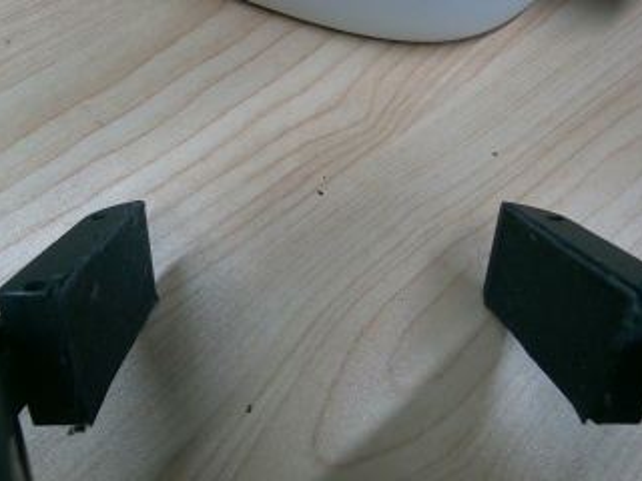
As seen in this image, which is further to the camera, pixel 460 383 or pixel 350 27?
pixel 350 27

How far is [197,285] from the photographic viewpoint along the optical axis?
0.330 feet

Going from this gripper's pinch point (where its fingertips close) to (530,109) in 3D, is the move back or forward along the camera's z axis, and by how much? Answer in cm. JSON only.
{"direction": "forward", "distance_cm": 2.2}

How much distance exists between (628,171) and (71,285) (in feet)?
0.452

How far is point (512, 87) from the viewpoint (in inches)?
5.25

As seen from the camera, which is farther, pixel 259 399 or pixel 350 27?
pixel 350 27

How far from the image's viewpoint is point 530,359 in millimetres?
100

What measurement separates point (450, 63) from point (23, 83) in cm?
12.8

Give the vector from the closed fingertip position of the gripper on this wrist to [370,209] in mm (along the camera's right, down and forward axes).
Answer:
(15, -3, 5)

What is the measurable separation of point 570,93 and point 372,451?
4.60 inches

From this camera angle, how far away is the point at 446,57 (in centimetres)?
13.7

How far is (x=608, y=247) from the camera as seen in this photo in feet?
0.238

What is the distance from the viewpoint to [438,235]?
11.1 centimetres

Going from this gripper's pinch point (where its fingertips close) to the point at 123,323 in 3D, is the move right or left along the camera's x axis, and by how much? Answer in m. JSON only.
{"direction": "left", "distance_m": 0.032}

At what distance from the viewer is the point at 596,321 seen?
0.067 meters

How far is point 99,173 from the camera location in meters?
0.111

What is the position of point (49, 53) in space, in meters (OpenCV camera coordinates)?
(-0.083, -0.057, 0.127)

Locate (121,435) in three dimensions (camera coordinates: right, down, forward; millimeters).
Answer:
(-41, 40, 86)

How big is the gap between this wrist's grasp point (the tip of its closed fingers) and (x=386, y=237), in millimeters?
19

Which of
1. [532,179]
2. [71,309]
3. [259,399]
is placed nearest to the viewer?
[71,309]

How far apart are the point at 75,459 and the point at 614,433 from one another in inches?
4.36

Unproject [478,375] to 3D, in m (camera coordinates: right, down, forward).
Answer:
(0.034, 0.030, 0.097)

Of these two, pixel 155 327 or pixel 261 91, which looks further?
pixel 261 91

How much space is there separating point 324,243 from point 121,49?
88 millimetres

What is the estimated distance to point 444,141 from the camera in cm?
12.3

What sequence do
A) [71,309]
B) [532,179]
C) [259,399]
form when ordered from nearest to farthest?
[71,309], [259,399], [532,179]
